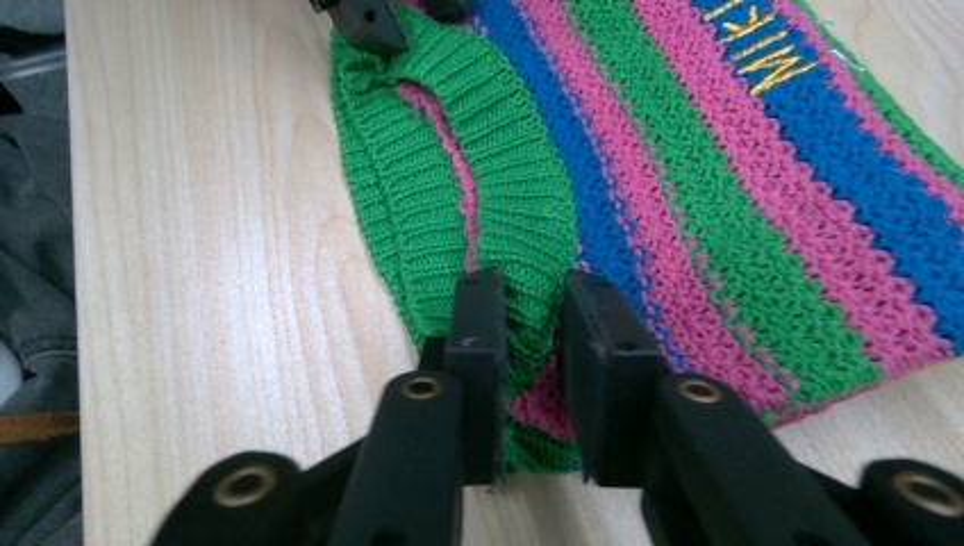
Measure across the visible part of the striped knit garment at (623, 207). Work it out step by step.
Actual size ≈ 12.1 cm
Endpoints: (375, 262), (928, 140)
Size in pixels = sqrt((928 - 375)^2 + (262 - 140)^2) = 566 px
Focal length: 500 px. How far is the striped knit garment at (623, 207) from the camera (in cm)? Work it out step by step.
Depth = focal length * actual size / size in pixels = 500 * 12.1 / 566 = 10.7 cm
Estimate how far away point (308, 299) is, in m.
0.129
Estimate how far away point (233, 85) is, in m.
0.158
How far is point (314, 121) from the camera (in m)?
0.152
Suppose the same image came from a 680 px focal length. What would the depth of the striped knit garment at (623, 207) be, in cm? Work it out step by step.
Depth = focal length * actual size / size in pixels = 680 * 12.1 / 566 = 14.5 cm
